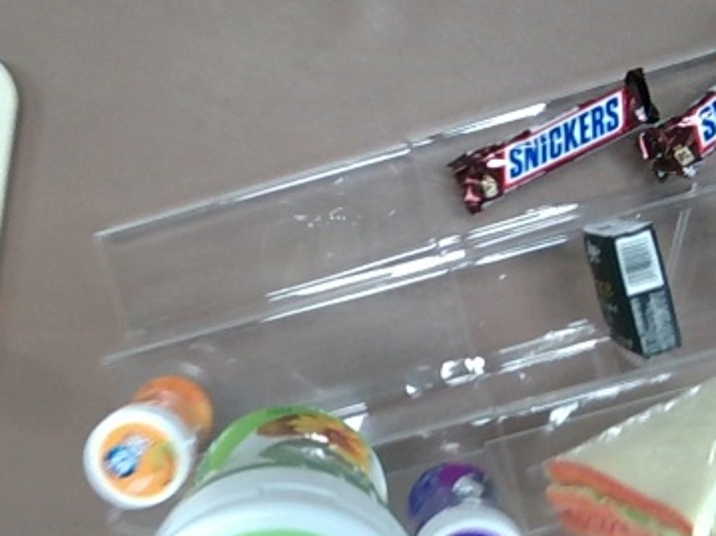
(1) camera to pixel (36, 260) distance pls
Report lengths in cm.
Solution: 57.1
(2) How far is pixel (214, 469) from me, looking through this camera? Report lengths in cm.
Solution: 17.3
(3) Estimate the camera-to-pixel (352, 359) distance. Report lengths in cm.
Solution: 57.5
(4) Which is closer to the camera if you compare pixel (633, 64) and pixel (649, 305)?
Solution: pixel (649, 305)
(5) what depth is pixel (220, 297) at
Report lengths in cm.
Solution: 57.2
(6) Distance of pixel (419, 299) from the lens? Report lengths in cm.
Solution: 57.0
